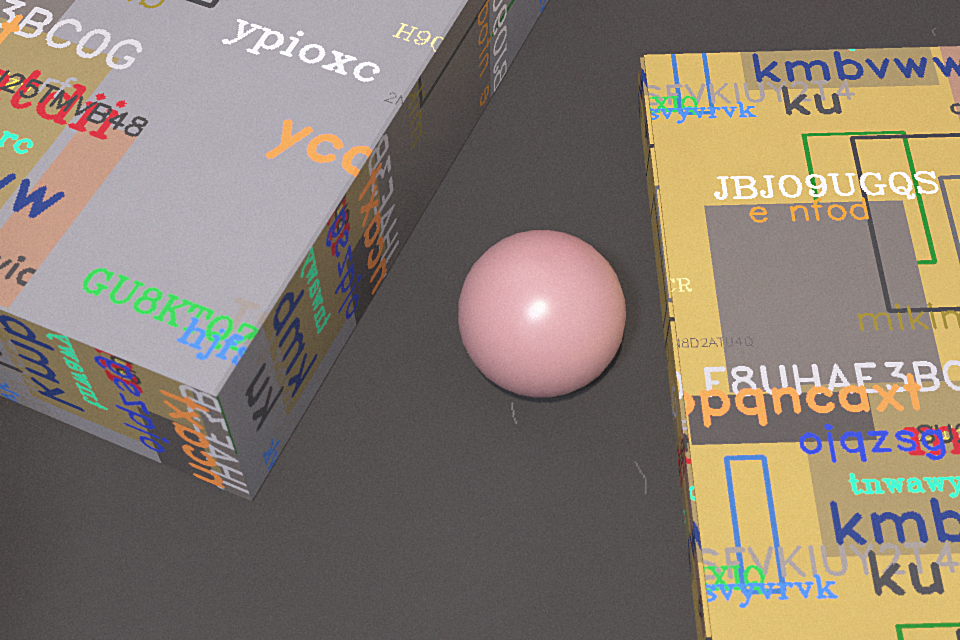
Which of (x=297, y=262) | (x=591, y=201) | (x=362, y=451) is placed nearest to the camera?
(x=297, y=262)

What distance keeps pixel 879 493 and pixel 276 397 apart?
5.42 inches

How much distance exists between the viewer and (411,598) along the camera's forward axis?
1.055 ft

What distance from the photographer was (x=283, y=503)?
0.34 m

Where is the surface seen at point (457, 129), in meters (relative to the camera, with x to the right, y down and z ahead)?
(-0.006, -0.051, 0.383)

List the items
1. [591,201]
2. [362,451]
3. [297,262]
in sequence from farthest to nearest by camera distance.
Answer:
1. [591,201]
2. [362,451]
3. [297,262]

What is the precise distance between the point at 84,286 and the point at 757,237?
0.536 feet

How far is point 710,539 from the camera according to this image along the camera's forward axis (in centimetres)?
31.3

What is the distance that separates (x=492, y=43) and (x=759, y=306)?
0.10 m

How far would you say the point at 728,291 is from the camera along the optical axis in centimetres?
34.9

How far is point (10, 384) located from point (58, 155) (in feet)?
0.19

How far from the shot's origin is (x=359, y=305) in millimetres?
358

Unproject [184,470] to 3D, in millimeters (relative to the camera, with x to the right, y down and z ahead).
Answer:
(-70, 36, 337)

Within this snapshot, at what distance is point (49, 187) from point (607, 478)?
145 millimetres

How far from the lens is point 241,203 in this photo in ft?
1.05

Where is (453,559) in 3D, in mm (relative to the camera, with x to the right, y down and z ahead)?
(-6, 55, 327)

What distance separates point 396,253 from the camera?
1.218 feet

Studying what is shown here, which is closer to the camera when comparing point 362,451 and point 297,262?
point 297,262

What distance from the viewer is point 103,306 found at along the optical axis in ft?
1.00

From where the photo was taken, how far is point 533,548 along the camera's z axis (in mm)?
328

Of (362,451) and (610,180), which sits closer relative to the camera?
(362,451)

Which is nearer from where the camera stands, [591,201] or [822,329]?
[822,329]

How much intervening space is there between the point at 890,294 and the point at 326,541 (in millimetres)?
148
